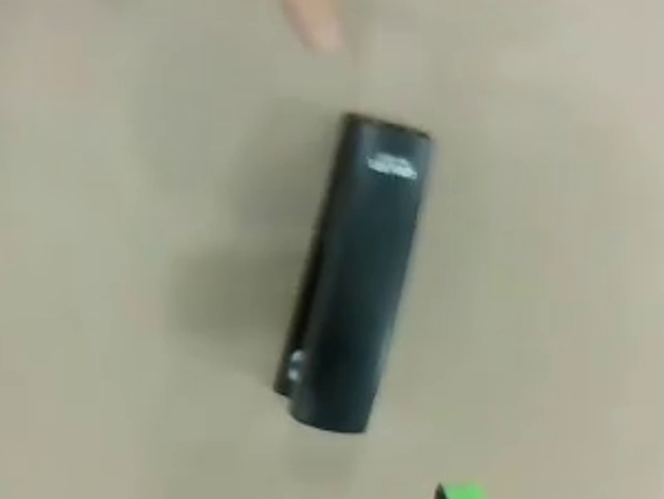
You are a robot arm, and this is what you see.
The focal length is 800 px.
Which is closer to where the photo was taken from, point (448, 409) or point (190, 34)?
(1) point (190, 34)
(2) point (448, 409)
1
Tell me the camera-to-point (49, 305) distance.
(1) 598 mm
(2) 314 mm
2
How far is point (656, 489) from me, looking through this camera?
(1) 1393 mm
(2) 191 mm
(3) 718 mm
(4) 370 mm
4
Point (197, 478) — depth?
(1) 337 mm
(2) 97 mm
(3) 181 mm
1
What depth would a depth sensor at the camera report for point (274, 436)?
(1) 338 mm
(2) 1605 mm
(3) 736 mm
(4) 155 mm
1
